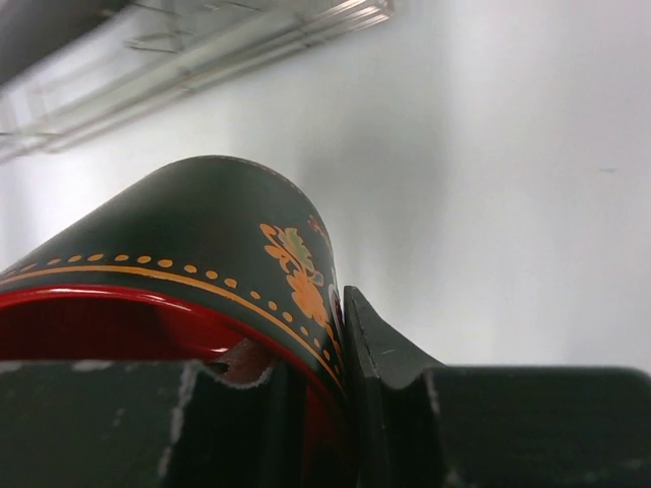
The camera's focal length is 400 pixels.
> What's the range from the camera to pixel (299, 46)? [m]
0.300 meters
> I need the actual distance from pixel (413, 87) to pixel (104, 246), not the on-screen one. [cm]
25.5 centimeters
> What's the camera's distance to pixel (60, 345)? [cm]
12.0 centimeters
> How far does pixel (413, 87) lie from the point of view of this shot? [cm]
28.1 centimeters
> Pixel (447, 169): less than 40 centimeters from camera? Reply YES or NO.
YES
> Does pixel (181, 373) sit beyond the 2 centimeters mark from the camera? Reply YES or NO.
YES
